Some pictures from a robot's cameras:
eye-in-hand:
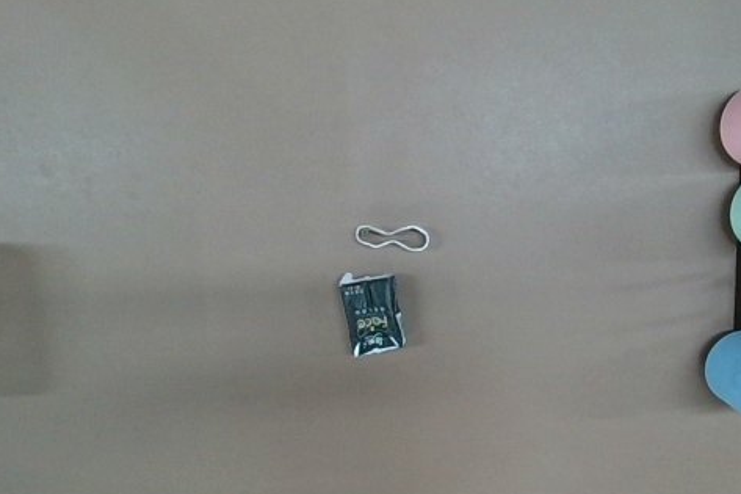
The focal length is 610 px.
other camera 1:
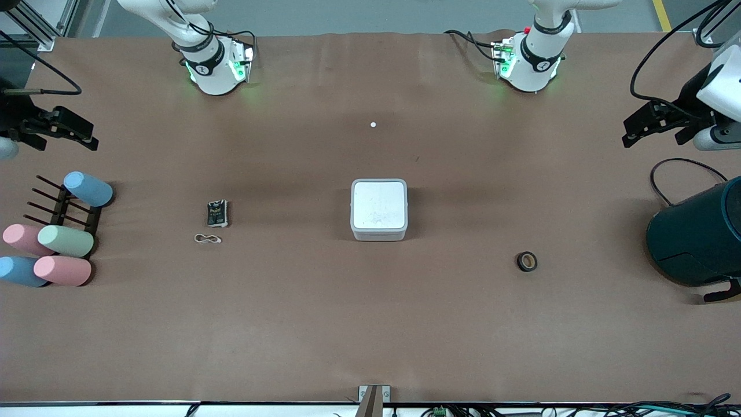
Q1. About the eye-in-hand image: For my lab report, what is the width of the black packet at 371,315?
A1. Roughly 2.0 in.

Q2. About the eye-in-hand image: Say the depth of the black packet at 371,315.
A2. Roughly 23.1 in.

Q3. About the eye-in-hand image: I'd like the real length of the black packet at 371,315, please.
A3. Roughly 3.0 in.

